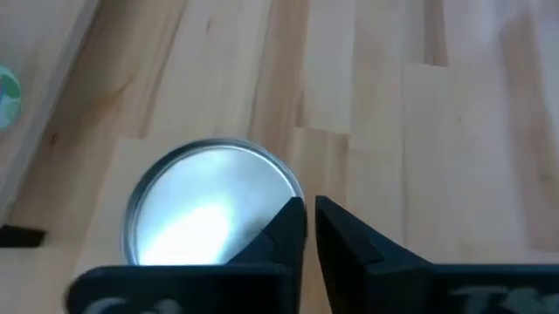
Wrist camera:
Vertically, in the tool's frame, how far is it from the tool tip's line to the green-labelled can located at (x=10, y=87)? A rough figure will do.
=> Up by 39 millimetres
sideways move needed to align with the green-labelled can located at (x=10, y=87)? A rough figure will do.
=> Left by 167 millimetres
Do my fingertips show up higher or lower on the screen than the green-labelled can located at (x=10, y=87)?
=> Lower
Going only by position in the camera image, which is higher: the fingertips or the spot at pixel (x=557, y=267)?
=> The fingertips
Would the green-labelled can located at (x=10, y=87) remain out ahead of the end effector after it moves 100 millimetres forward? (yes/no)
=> No
